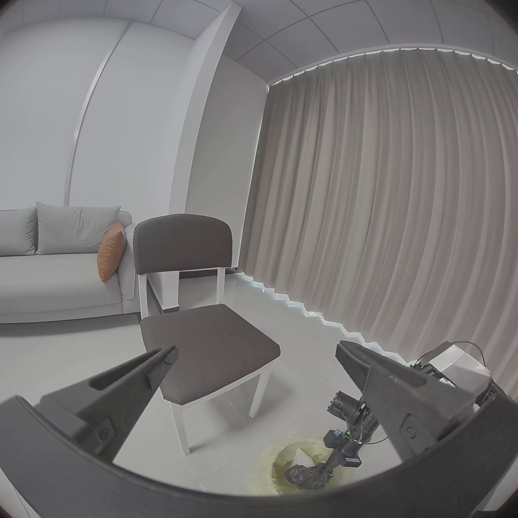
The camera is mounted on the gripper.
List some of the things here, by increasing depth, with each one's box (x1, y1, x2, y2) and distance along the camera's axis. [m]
1. dark brown chair: [133, 214, 280, 455], 0.476 m
2. gray cushion: [140, 304, 280, 405], 0.488 m
3. orange pillow: [97, 222, 126, 282], 0.805 m

